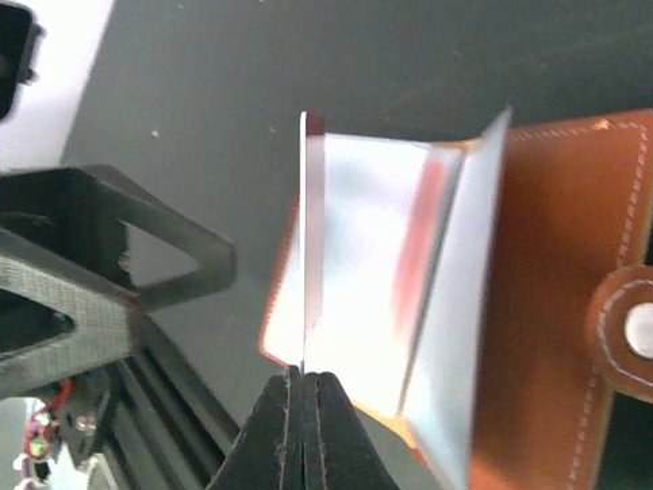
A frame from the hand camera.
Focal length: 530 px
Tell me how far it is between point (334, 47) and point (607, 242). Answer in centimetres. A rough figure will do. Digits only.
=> 18
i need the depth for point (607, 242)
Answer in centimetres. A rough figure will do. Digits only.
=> 12
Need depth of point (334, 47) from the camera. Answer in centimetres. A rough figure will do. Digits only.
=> 26
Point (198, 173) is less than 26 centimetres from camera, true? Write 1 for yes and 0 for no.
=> 0
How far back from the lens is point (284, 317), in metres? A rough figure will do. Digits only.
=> 0.22
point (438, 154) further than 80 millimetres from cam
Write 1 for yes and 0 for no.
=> 1
